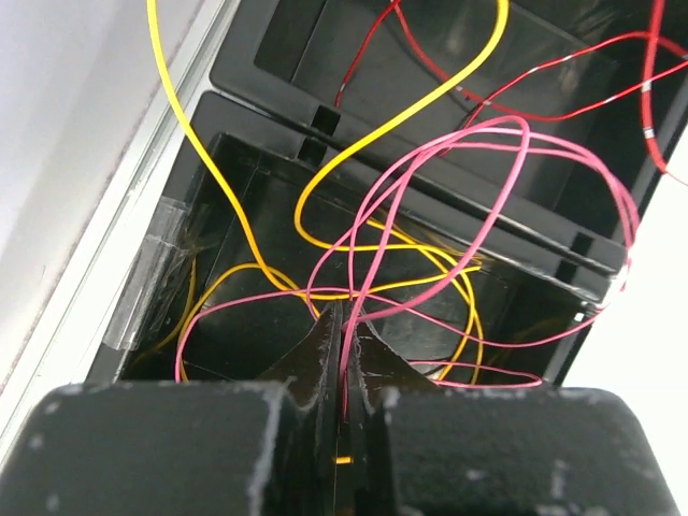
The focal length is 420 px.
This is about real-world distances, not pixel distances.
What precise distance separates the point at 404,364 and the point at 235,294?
0.130 m

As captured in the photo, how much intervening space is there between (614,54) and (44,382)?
13.77 inches

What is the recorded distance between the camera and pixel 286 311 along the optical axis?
206 millimetres

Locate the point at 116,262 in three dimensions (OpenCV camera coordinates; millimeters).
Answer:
(-132, 1, 238)

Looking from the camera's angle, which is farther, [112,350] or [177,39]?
[177,39]

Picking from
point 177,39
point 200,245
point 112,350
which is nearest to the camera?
point 112,350

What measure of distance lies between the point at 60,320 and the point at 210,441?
25.9 centimetres

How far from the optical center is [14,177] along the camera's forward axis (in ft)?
0.542

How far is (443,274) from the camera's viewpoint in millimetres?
210

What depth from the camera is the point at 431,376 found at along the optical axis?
0.710 ft

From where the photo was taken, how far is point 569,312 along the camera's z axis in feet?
0.582

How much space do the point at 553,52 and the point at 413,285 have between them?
13.2 cm

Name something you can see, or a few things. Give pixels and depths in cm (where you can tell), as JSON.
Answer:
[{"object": "yellow cable", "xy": [429, 97]}, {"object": "black tray", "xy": [267, 123], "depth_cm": 12.0}, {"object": "pink cable", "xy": [463, 131]}]

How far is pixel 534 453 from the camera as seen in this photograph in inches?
1.23

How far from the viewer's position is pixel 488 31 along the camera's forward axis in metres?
0.198

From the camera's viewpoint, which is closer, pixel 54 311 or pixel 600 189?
pixel 600 189

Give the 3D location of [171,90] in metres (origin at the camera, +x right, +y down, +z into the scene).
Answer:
(-0.046, -0.044, 0.109)

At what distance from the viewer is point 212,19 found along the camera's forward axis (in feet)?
0.758
